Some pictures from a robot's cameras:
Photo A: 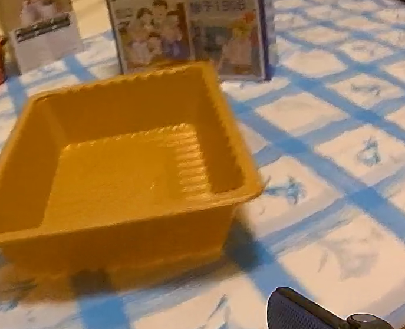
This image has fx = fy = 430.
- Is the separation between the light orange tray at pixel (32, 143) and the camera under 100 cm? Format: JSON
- {"estimate": true}
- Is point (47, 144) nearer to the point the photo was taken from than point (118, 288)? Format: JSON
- {"estimate": false}
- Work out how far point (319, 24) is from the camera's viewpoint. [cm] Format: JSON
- {"estimate_cm": 81.1}
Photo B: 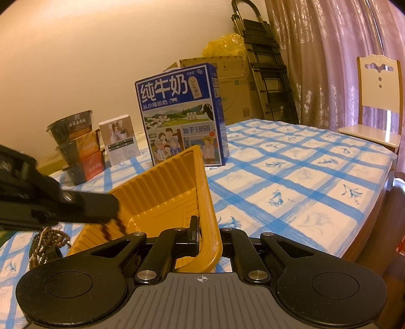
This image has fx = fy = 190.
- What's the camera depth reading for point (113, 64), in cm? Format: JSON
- {"estimate_cm": 106.5}
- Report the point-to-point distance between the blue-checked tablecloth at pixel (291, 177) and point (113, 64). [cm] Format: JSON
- {"estimate_cm": 132.6}
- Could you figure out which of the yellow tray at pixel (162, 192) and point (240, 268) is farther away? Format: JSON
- {"estimate": "yellow tray at pixel (162, 192)"}
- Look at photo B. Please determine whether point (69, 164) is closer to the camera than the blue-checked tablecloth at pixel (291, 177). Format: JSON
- {"estimate": false}
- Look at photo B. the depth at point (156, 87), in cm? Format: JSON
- {"estimate_cm": 47.5}
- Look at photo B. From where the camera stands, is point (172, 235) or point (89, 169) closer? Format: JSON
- {"estimate": "point (172, 235)"}
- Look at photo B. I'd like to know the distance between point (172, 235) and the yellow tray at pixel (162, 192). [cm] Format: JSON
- {"estimate_cm": 25.7}
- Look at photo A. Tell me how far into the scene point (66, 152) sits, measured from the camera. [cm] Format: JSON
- {"estimate_cm": 48.8}
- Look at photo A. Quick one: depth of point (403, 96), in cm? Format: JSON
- {"estimate_cm": 52.6}
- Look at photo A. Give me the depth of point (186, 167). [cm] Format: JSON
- {"estimate_cm": 43.8}
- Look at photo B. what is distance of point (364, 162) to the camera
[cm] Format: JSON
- {"estimate_cm": 36.8}
